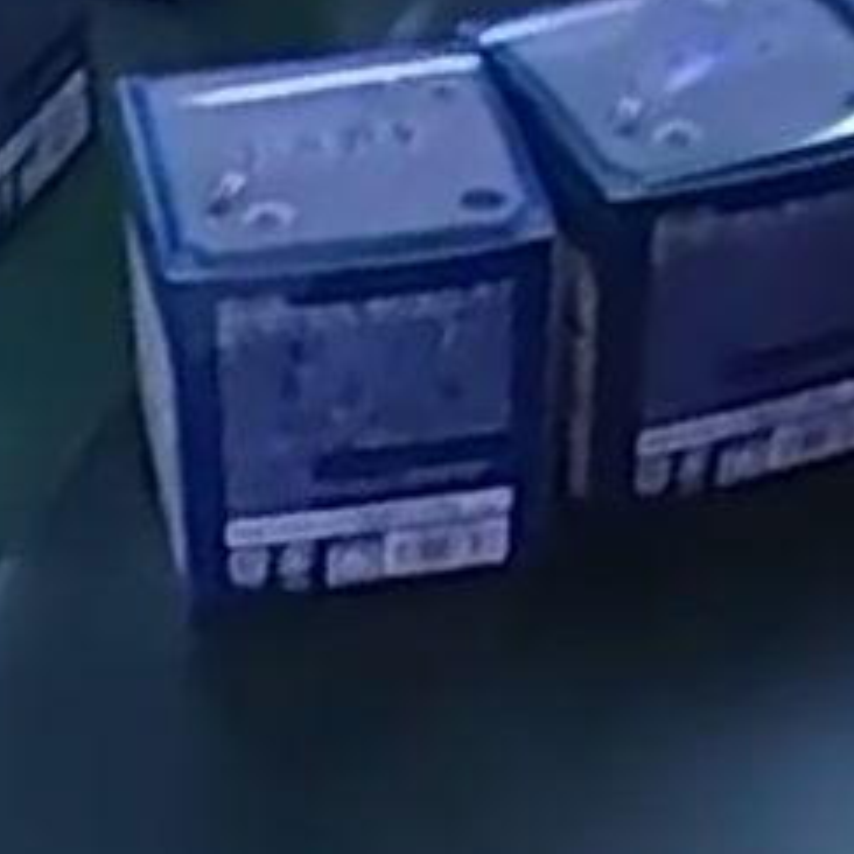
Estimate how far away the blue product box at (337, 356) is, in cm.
60.8
